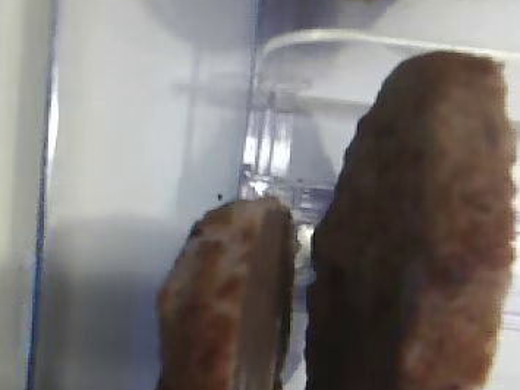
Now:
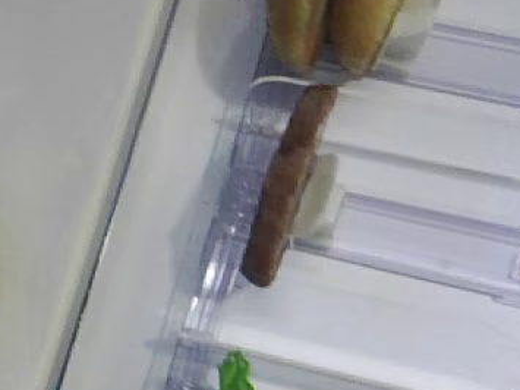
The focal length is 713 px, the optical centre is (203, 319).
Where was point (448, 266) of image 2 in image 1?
out of view
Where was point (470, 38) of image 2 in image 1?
out of view
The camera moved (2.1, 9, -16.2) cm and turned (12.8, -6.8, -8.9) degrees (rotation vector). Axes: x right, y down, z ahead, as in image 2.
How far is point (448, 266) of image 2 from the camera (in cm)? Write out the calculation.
Match in image 1: out of view, so can't triangulate
Depth ≈ 35.1 cm
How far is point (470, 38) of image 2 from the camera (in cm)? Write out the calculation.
Match in image 1: out of view, so can't triangulate
Depth ≈ 36.0 cm
